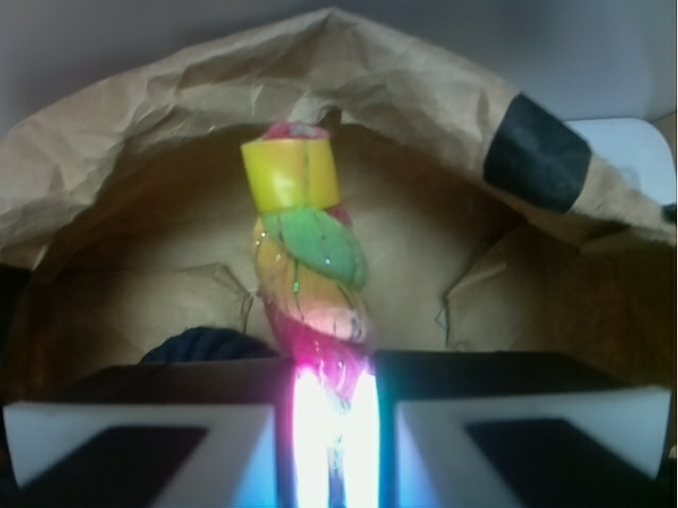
The picture puts the spot at pixel column 201, row 55 at a depth of 0.071 metres.
The camera sees the spot at pixel column 141, row 80 at a depth of 0.070 metres.
From the lens, the spot at pixel column 15, row 138 is about 0.071 metres away.
